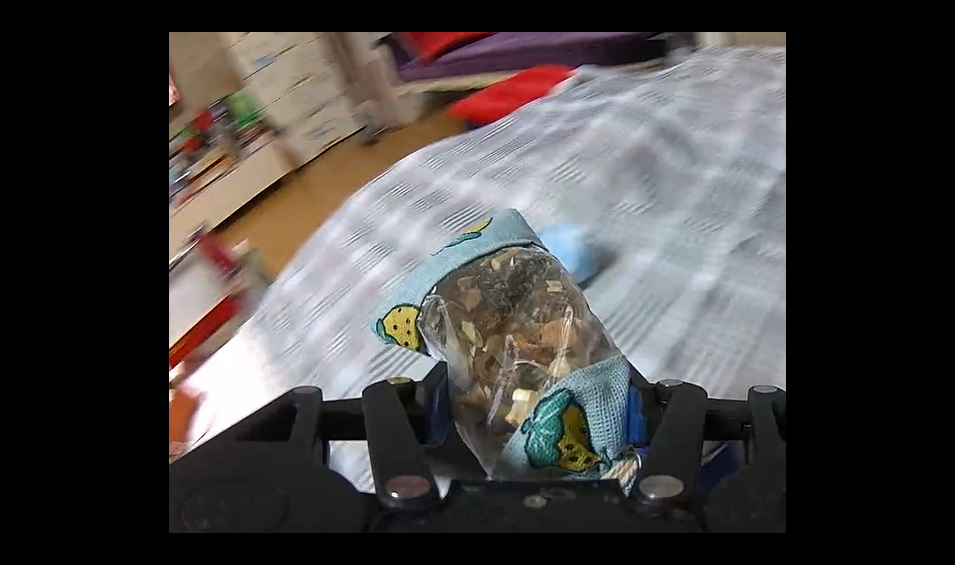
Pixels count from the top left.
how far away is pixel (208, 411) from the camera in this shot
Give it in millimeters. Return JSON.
{"estimate_mm": 673}

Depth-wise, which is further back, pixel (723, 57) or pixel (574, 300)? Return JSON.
{"estimate": "pixel (723, 57)"}

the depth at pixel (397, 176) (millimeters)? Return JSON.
{"estimate_mm": 739}

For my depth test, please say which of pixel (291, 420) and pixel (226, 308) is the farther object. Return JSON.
{"estimate": "pixel (226, 308)"}

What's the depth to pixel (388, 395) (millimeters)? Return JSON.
{"estimate_mm": 93}

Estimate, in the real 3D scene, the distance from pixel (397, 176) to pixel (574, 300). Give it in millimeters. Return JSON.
{"estimate_mm": 671}

